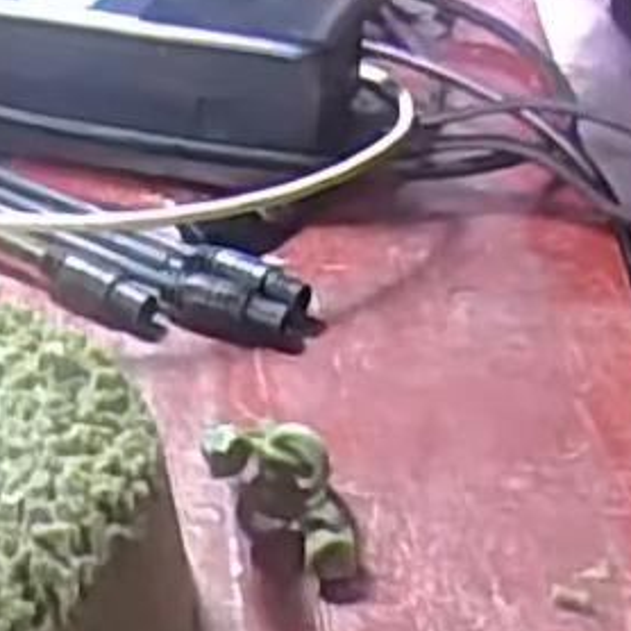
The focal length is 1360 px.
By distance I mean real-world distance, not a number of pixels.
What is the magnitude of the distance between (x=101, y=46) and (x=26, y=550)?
0.21m

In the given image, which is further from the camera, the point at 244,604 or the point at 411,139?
the point at 411,139

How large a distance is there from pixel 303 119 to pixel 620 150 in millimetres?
1662

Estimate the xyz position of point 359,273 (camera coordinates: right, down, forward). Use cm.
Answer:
(1.2, -1.1, 36.8)

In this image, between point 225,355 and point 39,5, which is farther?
point 39,5

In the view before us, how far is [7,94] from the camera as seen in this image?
1.314ft

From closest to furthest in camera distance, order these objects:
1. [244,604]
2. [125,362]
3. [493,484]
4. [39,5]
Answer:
1. [244,604]
2. [493,484]
3. [125,362]
4. [39,5]

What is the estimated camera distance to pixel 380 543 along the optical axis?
11.11 inches

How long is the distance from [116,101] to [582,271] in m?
0.14

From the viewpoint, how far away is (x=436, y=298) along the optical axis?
0.36 m

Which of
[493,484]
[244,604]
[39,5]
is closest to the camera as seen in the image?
[244,604]

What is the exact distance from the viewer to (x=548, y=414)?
32.1 cm

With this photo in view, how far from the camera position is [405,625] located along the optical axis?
10.41 inches

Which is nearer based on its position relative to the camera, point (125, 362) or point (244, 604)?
point (244, 604)

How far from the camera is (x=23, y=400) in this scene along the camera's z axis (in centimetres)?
24.0

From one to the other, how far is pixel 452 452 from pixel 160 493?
0.300 ft

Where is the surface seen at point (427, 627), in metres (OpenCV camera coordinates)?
(0.021, 0.059, 0.264)

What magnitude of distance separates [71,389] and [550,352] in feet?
0.46

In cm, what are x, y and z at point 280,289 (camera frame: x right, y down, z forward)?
(-0.9, -0.7, 34.2)

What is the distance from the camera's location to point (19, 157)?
0.40 meters

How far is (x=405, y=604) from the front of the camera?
269 millimetres

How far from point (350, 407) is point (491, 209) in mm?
106

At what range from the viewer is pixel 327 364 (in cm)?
33.1
